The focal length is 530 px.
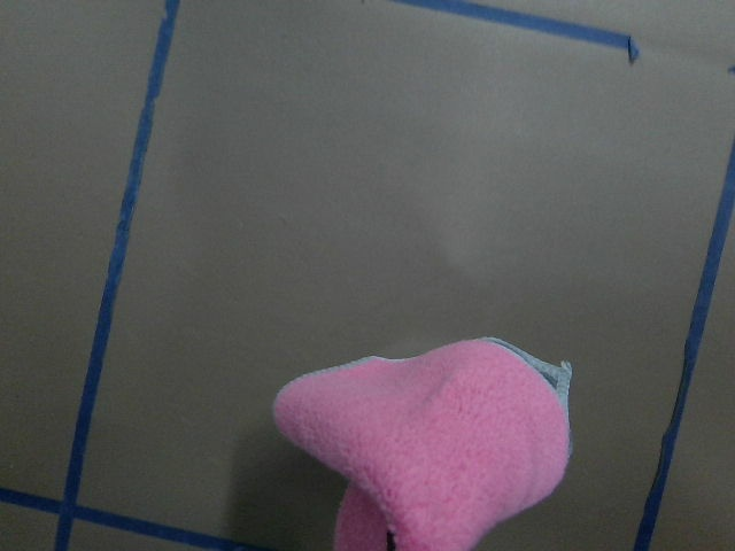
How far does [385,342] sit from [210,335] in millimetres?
120

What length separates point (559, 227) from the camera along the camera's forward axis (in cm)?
35.7

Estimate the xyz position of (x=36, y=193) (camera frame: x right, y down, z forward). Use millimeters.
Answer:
(-229, -55, 365)

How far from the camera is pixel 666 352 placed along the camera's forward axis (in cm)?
35.9

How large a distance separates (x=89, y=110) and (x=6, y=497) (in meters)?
0.277

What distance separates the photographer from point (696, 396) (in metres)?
0.360

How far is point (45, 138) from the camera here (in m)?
0.363

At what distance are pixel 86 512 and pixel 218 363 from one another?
5.56 inches

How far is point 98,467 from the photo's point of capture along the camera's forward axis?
369mm

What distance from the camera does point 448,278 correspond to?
1.182 feet

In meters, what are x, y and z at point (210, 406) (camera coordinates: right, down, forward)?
(-0.109, 0.092, 0.367)

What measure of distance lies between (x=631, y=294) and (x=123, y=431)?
1.182ft

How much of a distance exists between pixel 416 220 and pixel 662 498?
0.254 meters

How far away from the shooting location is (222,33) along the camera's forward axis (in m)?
0.358

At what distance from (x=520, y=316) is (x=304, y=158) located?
0.594 ft

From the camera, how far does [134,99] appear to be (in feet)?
1.184

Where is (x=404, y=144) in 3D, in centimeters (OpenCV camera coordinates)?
(2.4, -8.7, 35.7)

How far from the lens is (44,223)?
1.198 ft
